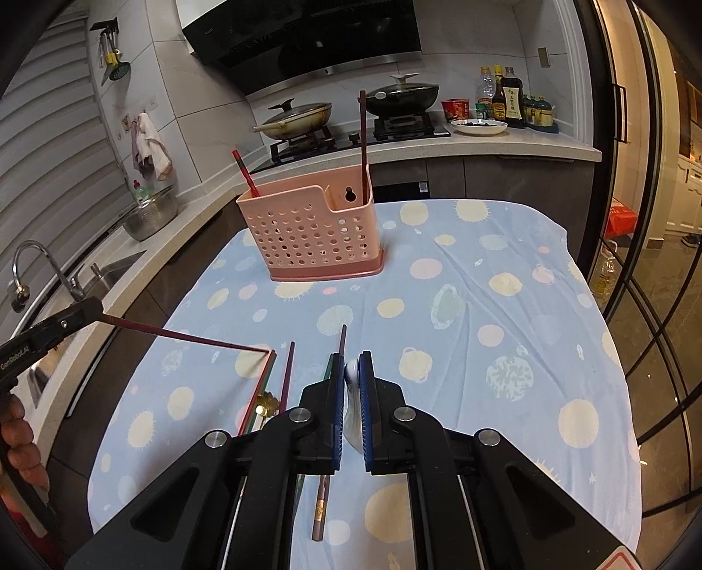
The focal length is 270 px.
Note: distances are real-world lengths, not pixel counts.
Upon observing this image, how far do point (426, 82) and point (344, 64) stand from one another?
39.2 cm

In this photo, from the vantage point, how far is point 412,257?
39.8 centimetres

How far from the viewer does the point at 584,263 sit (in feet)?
2.731

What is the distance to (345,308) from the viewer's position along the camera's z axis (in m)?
0.348

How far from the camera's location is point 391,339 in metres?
0.296

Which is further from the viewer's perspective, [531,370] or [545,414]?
[531,370]

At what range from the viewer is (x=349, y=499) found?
178 millimetres

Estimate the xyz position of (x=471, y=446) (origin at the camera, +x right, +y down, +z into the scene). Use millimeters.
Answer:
(32, 42, 61)

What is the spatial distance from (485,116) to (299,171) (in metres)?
0.840

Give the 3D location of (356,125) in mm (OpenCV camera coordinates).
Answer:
(17, -835, 1160)

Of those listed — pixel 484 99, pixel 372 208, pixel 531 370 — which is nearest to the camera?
pixel 531 370

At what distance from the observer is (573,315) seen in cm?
24.9

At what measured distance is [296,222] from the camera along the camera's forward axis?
34.6 cm

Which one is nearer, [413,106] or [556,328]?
[556,328]

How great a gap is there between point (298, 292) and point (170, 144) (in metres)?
0.945

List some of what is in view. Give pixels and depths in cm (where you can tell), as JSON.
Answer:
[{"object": "gold spoon", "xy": [266, 401], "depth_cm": 25.5}, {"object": "sink", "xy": [88, 281]}, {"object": "white ceramic spoon", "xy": [352, 395]}, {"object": "blue cloth", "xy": [483, 307], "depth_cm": 29.6}]

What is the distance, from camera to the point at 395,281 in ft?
1.205

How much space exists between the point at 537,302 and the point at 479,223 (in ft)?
0.664
